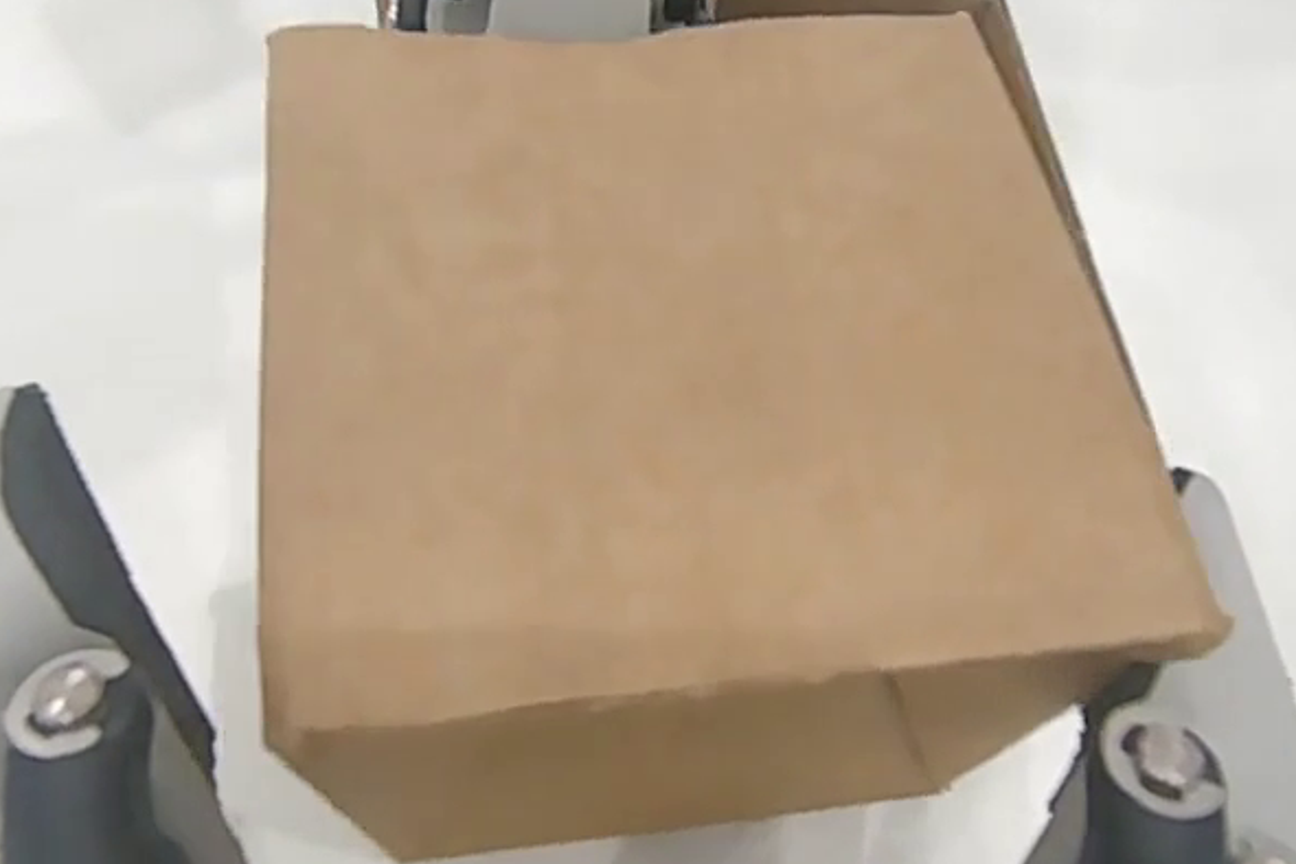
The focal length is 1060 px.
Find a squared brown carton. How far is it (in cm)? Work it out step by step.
Pixel: (687, 398)
Endpoints: (262, 447), (1149, 424)
Size in pixels = √((1149 - 262)² + (447 - 424)²) = 887 px
Real size ≈ 7.9 cm
Depth = focal length × real size / size in pixels = 1060 × 7.9 / 887 = 9.4 cm
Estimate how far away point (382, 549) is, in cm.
8.4
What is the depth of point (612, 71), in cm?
11.1
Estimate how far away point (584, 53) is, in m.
0.11
